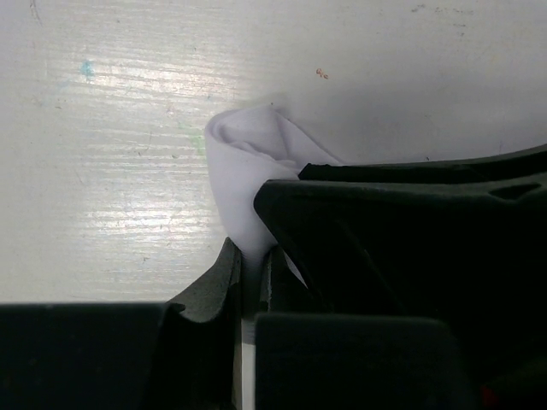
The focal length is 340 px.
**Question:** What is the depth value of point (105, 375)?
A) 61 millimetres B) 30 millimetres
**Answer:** B

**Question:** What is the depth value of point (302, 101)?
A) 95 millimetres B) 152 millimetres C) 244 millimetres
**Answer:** B

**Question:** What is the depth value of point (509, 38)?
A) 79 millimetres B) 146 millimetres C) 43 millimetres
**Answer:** B

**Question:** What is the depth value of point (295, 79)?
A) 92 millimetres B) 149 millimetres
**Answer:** B

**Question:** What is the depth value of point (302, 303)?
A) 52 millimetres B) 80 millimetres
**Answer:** B

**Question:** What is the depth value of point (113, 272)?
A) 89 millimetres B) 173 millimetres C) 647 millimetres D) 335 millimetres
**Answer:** B

